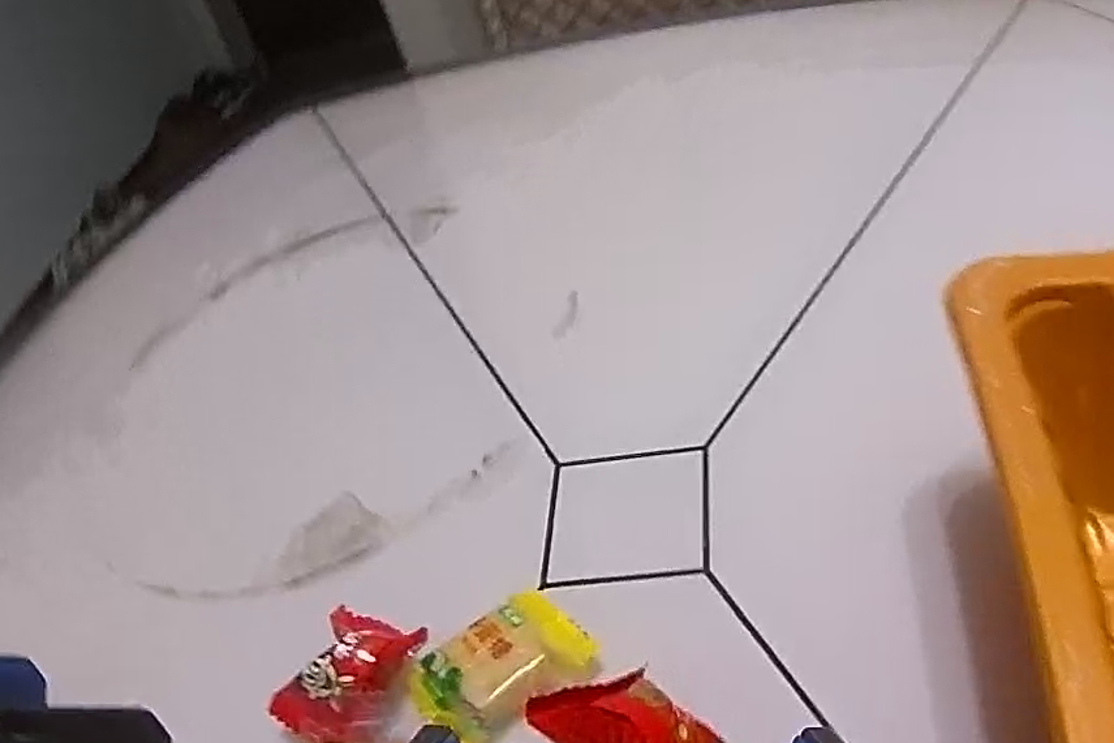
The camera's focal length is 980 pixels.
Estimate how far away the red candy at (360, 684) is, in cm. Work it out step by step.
Actual size: about 2.4 cm
Endpoints: (312, 659), (395, 702)
Size in pixels = sqrt((395 - 312)^2 + (702 - 659)^2) = 93 px
Distance = focal length * actual size / size in pixels = 980 * 2.4 / 93 = 25.3 cm
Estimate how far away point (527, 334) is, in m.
0.338
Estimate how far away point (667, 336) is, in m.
0.321
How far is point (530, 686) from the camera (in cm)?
23.5
